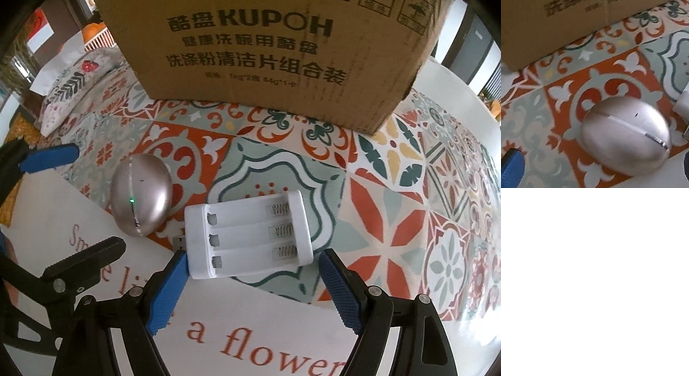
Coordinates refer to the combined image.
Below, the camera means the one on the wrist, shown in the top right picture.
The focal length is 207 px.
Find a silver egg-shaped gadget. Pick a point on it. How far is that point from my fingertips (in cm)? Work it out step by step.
Where the fingertips would meet: pixel (603, 147), depth ~ 13.1 cm
Silver egg-shaped gadget: pixel (627, 137), depth ~ 12.5 cm
Forward = object depth - fingertip depth = 12.5 - 13.1 = -0.6 cm
Right of the fingertips ~ 1.4 cm
Down from the fingertips ~ -0.8 cm
Straight-line distance = sqrt(forward**2 + right**2 + down**2) = sqrt((-0.6)**2 + 1.4**2 + (-0.8)**2) = 1.7 cm
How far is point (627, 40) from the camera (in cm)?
19.0
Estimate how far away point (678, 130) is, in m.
0.15
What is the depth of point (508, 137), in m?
0.16
